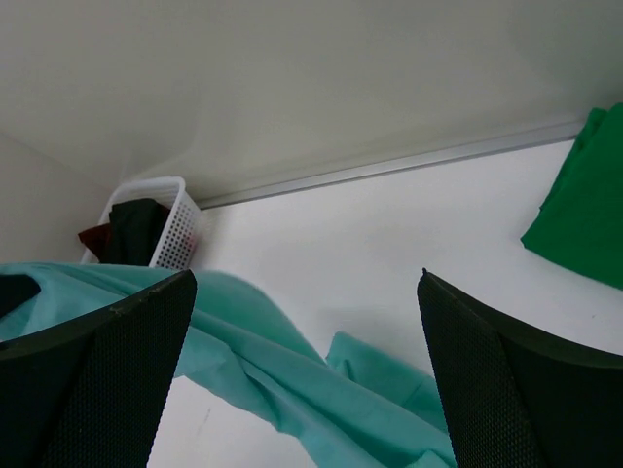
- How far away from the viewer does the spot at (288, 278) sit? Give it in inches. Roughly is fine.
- Depth: 25 inches.
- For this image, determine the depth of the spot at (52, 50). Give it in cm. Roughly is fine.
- Roughly 51 centimeters from the viewpoint.
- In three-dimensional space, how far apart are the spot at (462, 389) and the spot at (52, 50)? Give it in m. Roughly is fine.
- Roughly 0.64 meters.
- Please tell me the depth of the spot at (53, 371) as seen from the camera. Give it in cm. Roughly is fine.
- Depth: 7 centimeters.
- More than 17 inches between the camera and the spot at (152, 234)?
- yes
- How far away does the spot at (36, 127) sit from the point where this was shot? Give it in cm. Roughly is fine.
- The spot at (36, 127) sits about 69 centimeters away.
